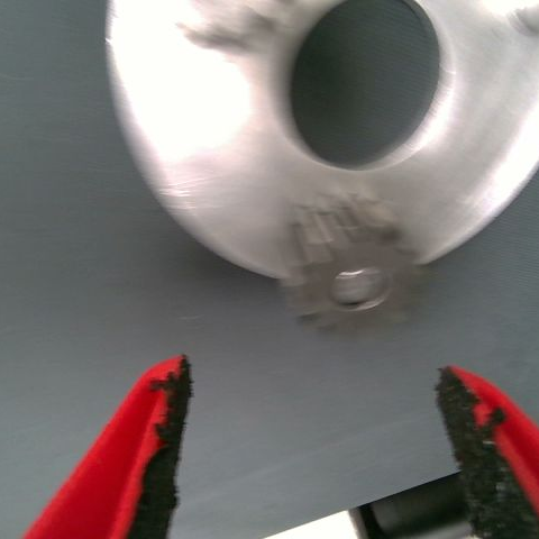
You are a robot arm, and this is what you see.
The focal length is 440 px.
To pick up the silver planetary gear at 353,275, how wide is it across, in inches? 1.7
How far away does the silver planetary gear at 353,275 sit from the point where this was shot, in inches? 5.1
